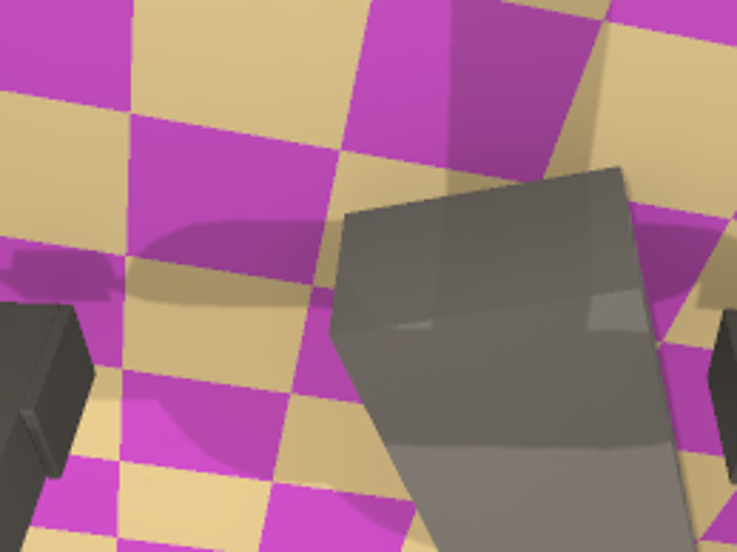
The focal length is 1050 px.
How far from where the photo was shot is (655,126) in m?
0.104

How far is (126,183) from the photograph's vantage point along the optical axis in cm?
11.6

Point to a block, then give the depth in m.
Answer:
(530, 425), 0.114 m

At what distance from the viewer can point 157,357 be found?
0.138m

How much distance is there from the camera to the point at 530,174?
0.363ft
